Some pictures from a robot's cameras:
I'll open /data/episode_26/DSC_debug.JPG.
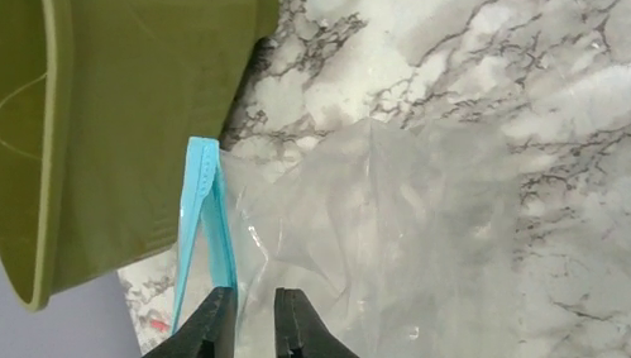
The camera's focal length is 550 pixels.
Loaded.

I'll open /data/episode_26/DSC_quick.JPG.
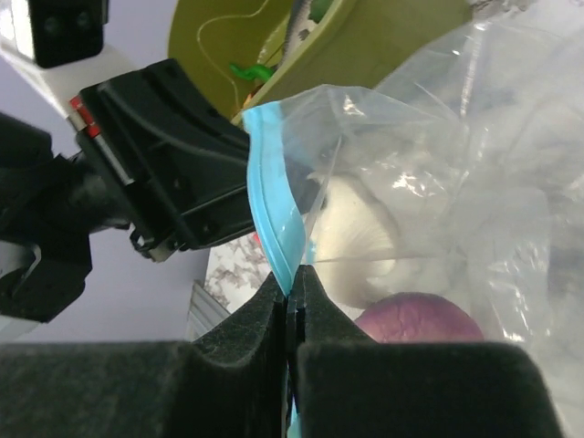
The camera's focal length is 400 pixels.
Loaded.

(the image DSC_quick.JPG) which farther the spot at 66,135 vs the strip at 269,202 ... The spot at 66,135
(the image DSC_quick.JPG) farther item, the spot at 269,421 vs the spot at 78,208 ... The spot at 78,208
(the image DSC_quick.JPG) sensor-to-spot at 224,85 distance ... 619 millimeters
